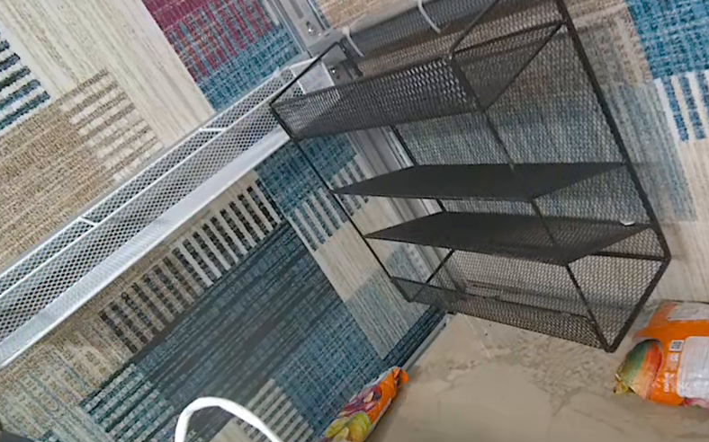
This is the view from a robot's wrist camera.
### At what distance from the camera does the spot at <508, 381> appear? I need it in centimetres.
Approx. 69.6 centimetres

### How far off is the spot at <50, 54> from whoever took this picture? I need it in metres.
Approx. 0.691 metres

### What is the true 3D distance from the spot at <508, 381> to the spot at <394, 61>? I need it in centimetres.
Approx. 37.0 centimetres

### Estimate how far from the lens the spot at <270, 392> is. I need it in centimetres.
Approx. 81.8 centimetres

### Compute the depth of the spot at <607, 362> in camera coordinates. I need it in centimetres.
Approx. 62.9 centimetres

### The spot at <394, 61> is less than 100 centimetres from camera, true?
Yes

